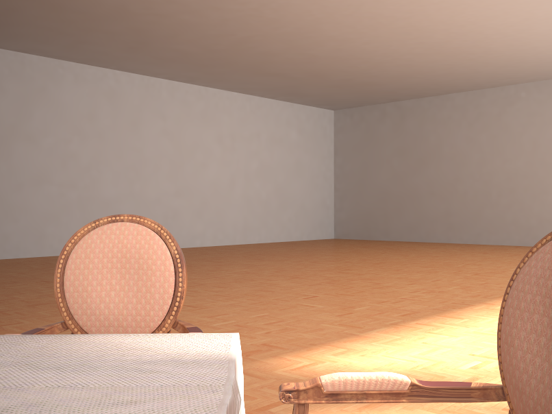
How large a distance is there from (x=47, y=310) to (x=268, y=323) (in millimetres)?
2166

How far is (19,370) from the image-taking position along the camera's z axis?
1.00m

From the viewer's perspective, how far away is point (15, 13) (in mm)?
9497

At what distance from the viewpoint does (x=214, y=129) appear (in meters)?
15.5

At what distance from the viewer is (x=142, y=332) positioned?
176 centimetres

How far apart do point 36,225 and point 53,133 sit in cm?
189

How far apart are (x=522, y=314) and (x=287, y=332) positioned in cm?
371

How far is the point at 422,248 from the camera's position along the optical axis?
46.9 ft

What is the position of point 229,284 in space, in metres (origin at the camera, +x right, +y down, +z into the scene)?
(-0.58, 0.97, 7.62)

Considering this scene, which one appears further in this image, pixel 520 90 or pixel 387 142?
pixel 387 142

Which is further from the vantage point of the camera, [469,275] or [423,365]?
[469,275]

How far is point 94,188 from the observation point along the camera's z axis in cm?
1297

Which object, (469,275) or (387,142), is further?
(387,142)

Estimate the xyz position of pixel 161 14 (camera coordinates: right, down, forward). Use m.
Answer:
(-1.79, -3.02, 9.58)

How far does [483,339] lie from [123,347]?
12.2ft

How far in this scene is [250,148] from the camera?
1639cm

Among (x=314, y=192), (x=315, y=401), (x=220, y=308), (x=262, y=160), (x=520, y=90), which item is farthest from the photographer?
(x=314, y=192)

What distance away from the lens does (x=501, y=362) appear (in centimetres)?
111

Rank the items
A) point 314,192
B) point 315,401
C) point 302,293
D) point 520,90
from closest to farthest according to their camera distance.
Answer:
point 315,401, point 302,293, point 520,90, point 314,192

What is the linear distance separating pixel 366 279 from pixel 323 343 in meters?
3.89

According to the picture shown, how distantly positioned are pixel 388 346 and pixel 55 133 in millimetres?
10044

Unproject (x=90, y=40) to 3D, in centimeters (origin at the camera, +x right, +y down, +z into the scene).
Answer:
(-336, -301, 1101)

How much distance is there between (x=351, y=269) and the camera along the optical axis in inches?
373
